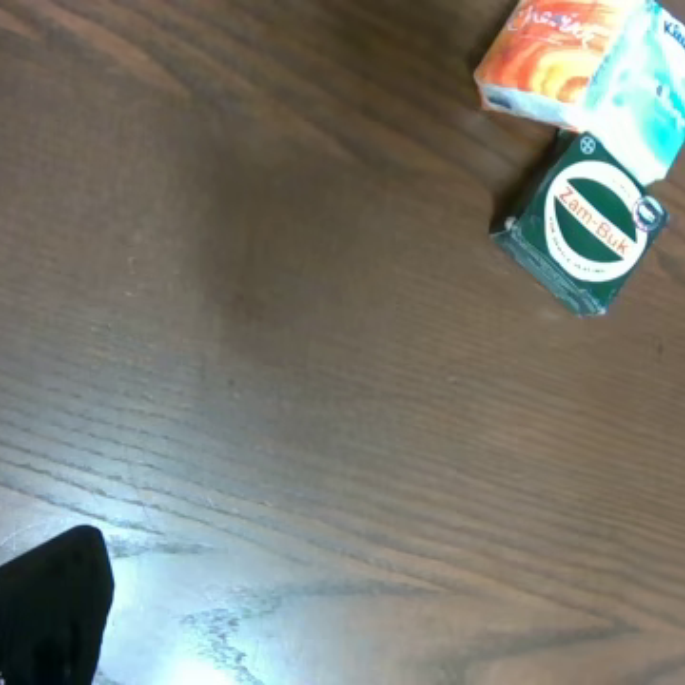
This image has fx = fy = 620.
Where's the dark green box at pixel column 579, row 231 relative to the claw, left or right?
Right
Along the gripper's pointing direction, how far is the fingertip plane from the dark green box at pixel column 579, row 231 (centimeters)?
20.8cm
